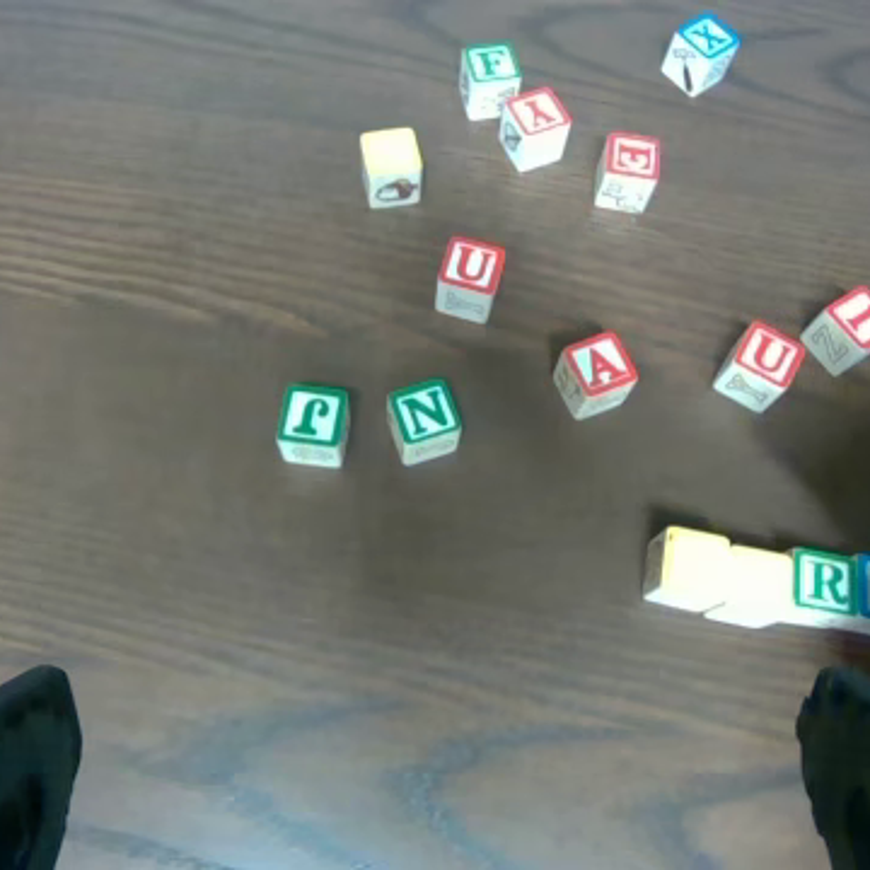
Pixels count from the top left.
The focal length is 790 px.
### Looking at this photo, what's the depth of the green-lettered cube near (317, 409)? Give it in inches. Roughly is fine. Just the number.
15

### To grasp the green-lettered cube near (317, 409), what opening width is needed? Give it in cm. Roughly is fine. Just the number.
3

